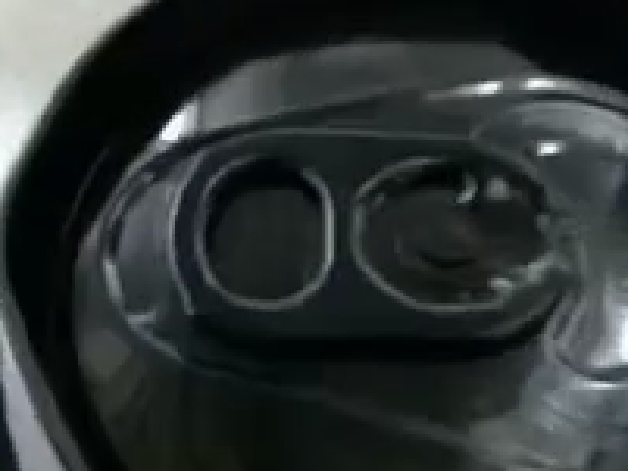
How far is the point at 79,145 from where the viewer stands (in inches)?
3.21

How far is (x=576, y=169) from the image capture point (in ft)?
0.254

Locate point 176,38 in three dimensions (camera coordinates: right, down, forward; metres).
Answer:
(-0.012, -0.017, 0.084)

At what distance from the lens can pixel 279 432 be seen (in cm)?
7.0

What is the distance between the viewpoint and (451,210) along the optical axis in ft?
0.246

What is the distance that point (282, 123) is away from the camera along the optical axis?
0.265 feet

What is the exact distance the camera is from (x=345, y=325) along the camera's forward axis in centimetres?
6.9

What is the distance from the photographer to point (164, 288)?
7.4cm

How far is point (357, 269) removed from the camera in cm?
7.1

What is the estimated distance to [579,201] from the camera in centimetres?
7.6

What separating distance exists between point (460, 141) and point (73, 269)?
0.032m

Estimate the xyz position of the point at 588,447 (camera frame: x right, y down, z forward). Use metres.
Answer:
(0.018, 0.014, 0.069)

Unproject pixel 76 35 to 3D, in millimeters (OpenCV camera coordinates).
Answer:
(-396, -334, 1658)
